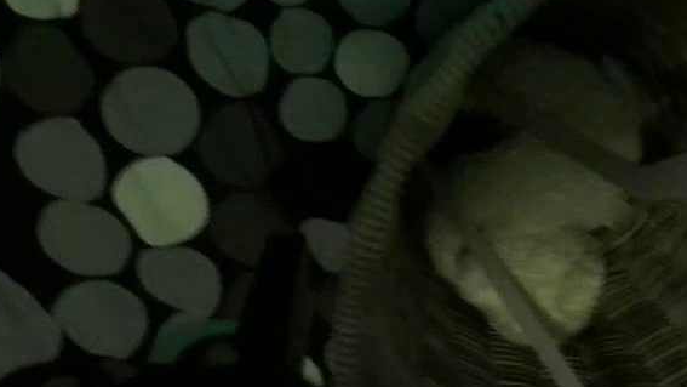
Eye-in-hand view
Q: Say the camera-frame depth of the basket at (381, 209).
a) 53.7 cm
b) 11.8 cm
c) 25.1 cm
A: c
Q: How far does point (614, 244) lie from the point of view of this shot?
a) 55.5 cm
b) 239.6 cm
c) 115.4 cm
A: a
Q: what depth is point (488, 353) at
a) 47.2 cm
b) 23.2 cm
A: a
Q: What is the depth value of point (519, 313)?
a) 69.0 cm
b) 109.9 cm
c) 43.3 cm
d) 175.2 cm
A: c
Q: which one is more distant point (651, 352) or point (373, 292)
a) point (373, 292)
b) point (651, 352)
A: b
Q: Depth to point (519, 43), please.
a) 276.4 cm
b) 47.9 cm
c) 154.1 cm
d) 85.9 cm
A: b
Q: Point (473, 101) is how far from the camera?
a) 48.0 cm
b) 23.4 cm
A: a
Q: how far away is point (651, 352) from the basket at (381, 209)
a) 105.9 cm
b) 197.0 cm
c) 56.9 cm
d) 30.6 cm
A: d
